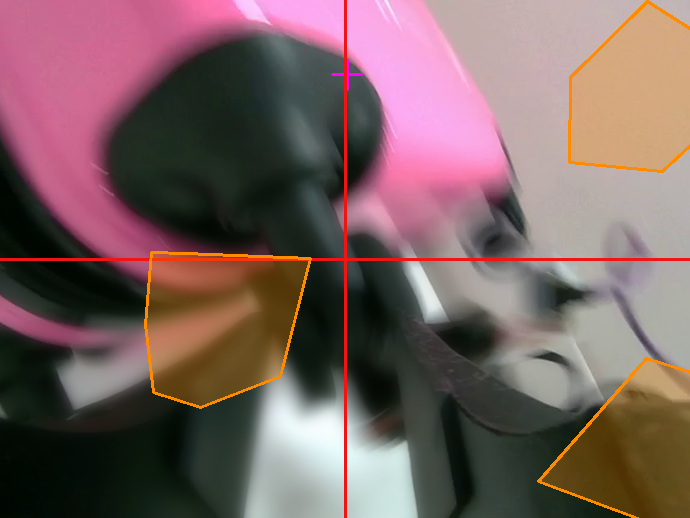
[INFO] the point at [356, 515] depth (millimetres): 387
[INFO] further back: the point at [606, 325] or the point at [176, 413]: point at [606, 325]
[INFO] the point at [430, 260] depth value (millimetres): 746
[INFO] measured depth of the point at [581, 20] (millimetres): 607
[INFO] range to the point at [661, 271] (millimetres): 588
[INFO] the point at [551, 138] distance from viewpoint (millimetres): 645
